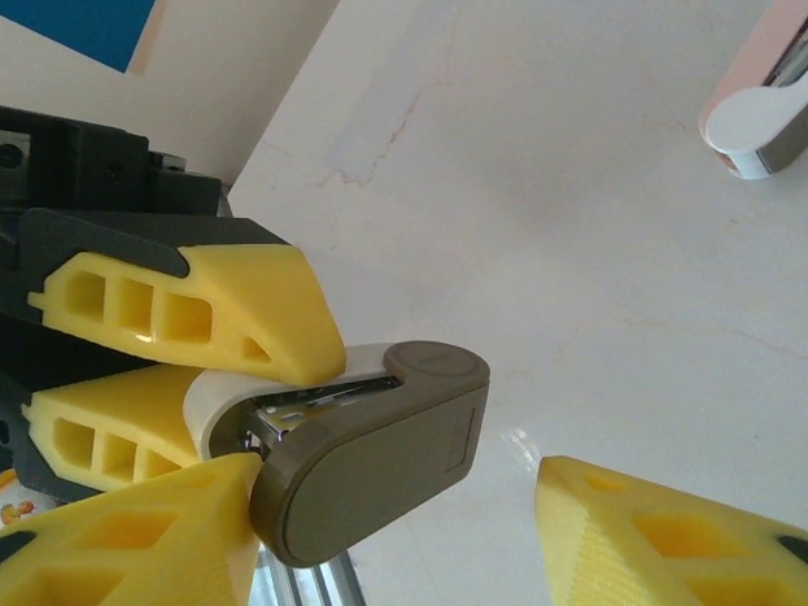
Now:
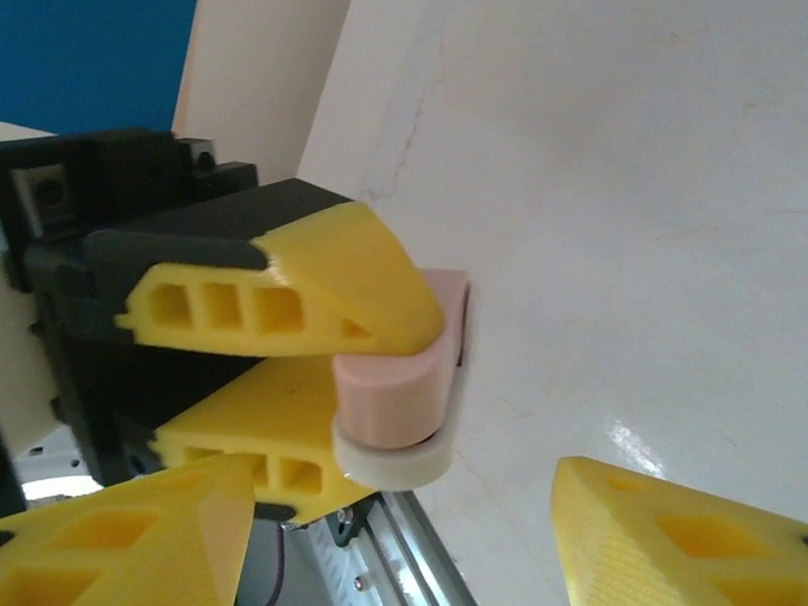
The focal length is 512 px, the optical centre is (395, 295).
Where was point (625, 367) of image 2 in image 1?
[559, 430]
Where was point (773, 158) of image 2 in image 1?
[741, 279]
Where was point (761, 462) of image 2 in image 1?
hidden
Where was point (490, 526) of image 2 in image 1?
[397, 541]
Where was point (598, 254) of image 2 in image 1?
[558, 315]
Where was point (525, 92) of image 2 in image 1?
[524, 128]
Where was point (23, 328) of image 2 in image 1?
out of view
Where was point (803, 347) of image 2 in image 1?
[722, 460]
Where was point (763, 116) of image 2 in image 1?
[742, 235]
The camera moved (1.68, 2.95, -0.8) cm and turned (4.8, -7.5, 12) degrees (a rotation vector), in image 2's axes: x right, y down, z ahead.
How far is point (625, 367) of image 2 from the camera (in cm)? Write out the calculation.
Match in image 1: (559, 430)
Lens distortion: small
Corrected for the turn = (559, 430) rotated by (-4.8, 7.5, -12) degrees = (673, 438)
Shift in y = 438 - 367 = 71 px
Pixels from centre = 438 - 295 = 143 px
Depth = (focal length × move down - pixels from centre × move ahead) / shift = (512 × 2.95 - 143 × (-0.8)) / 71 = (1510.4 - (-114.4)) / 71 = 1624.8 / 71 = 22.9 cm
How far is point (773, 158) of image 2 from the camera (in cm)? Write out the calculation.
Match in image 1: (741, 279)
Lens distortion: small
Corrected for the turn = (741, 279) rotated by (-4.8, 7.5, -12) degrees = (838, 236)
Shift in y = 236 - 158 = 78 px
Pixels from centre = 236 - 295 = -59 px
Depth = (focal length × move down - pixels from centre × move ahead) / shift = (512 × 2.95 - (-59) × (-0.8)) / 78 = (1510.4 - 47.2) / 78 = 1463.2 / 78 = 18.8 cm
